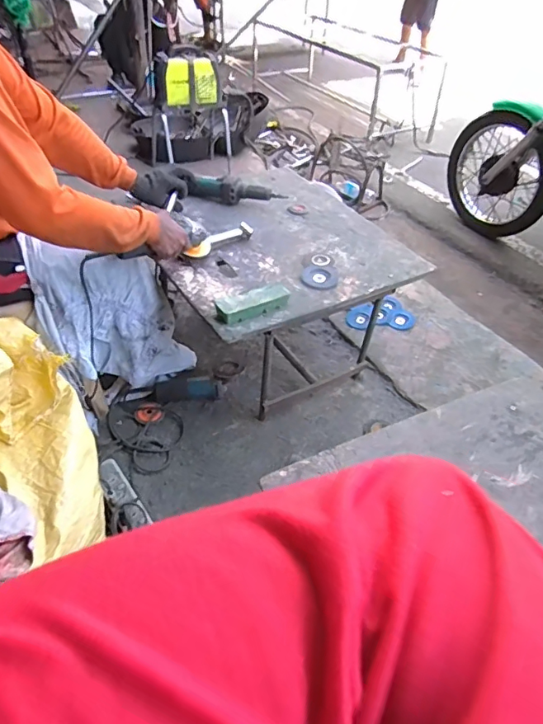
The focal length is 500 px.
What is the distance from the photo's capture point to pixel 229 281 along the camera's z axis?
4.229 ft

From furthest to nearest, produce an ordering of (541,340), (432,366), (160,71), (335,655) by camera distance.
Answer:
1. (160,71)
2. (541,340)
3. (432,366)
4. (335,655)

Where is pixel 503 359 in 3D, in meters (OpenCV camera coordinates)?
(0.764, -0.007, 1.631)

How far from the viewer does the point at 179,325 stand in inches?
68.70

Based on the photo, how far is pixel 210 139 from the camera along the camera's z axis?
2.648 m

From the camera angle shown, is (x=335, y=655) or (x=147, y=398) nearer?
(x=335, y=655)

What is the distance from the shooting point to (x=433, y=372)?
1565mm

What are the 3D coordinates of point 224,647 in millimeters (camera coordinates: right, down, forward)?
(-10, 62, 107)

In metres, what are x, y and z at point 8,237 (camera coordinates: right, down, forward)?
(-0.557, -0.263, 1.050)

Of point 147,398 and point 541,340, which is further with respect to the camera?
point 541,340

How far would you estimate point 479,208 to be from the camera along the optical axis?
2.401 m

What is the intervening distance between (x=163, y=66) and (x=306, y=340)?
145.6 centimetres

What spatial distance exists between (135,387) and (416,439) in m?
0.871

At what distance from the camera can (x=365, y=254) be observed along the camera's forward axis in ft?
4.507

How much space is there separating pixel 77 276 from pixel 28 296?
0.112 meters

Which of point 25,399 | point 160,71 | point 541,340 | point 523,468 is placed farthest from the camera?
point 160,71

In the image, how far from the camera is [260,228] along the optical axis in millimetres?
1469

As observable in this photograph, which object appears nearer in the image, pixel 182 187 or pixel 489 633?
pixel 489 633

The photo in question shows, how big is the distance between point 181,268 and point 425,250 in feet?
5.154

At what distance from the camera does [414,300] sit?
1834 millimetres

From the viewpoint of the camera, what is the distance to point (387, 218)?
2.635m

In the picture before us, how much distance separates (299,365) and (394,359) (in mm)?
338

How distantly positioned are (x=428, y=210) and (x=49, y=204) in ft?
7.217
